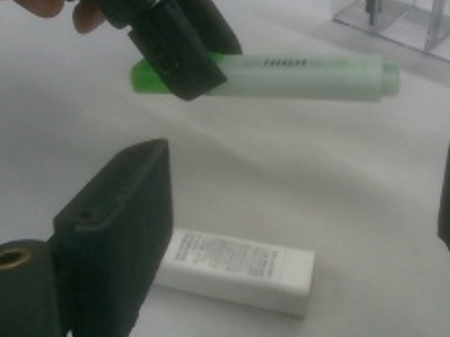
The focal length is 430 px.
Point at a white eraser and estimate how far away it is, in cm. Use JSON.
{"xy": [251, 273], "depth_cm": 15.7}
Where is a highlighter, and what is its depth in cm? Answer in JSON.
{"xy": [304, 77], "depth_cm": 18.2}
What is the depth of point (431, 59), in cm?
28.8
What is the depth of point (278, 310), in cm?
16.3
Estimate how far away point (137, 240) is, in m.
0.075
